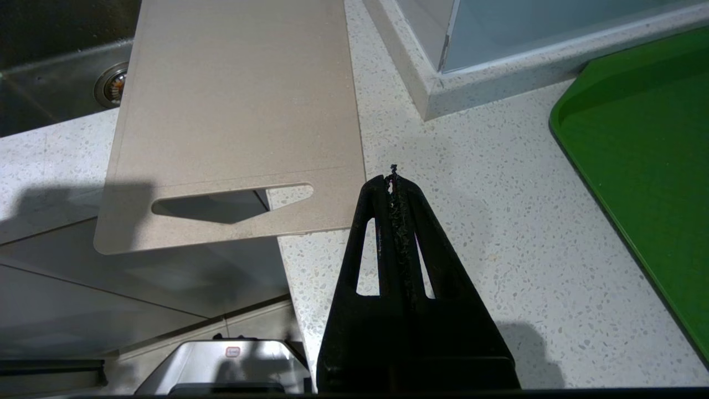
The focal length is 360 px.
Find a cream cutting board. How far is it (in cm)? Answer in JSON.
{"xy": [232, 111], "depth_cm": 38.5}
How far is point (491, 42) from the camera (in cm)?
32.9
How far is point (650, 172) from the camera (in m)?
0.351
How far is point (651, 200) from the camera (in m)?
0.337
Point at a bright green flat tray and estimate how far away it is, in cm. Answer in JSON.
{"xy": [642, 139], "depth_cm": 36.7}
